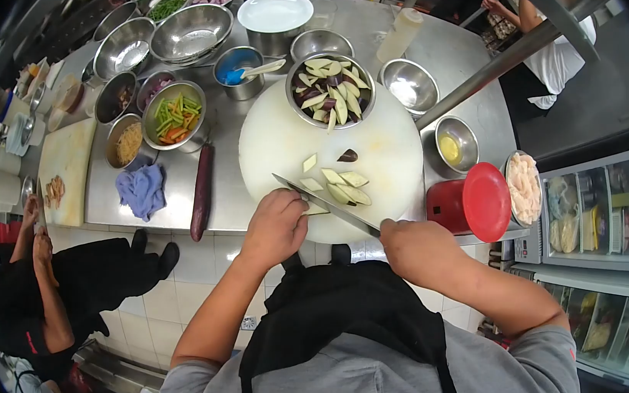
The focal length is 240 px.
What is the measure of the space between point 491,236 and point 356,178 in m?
0.315

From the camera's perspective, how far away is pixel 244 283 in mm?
324

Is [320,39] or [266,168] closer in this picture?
[266,168]

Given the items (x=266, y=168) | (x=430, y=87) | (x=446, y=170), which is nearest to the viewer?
(x=266, y=168)

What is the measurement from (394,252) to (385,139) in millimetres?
247

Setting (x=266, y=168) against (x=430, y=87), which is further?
(x=430, y=87)

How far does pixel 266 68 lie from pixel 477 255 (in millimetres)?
1673

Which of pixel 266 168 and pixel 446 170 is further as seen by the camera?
pixel 446 170

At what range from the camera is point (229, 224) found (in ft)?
1.638

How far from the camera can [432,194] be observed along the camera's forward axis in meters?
0.508

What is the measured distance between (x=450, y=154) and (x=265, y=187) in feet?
1.582

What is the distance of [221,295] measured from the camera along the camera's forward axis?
1.033 feet

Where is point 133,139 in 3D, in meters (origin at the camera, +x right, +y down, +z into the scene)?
(-0.445, -0.144, 0.444)

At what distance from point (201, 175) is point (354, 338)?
1.431 ft

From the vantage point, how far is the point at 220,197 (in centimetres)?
50.8

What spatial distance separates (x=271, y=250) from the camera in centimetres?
33.9

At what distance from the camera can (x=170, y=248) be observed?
1178 millimetres

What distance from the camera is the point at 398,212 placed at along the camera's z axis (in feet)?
1.389

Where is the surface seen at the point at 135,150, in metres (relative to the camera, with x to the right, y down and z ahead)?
(-0.442, -0.116, 0.450)

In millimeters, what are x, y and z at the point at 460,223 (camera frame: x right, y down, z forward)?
(316, 58, 441)

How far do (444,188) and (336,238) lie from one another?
27.0 cm

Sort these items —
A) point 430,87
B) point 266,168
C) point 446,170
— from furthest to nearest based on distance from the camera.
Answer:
point 446,170
point 430,87
point 266,168

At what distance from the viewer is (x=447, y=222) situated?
1.508 ft
